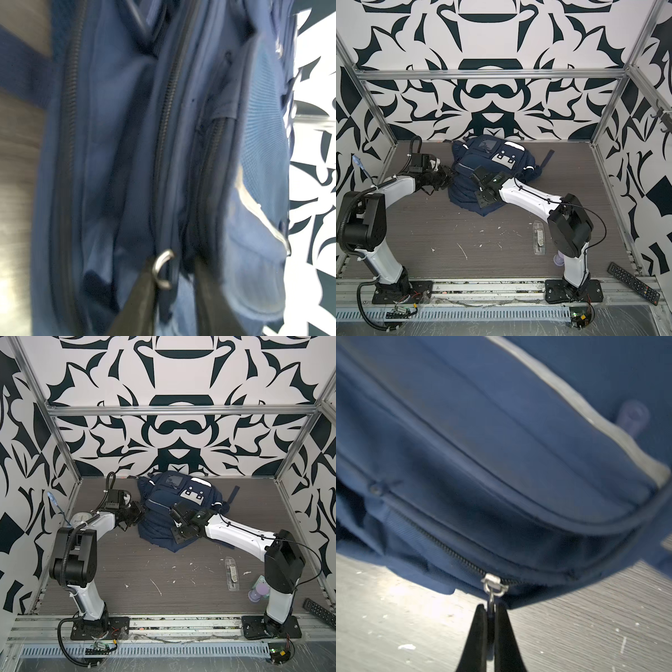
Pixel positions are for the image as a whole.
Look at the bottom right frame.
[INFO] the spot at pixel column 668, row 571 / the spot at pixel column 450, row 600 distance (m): 0.228
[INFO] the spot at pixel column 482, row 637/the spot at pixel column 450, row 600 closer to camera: spot at pixel column 482, row 637
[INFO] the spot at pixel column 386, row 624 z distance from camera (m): 0.190
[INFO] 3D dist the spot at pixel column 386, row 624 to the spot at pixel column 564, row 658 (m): 0.189
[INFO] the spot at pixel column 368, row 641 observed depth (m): 0.189
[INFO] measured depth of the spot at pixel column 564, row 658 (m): 0.199
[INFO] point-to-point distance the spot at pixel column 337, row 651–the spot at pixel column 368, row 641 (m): 0.036
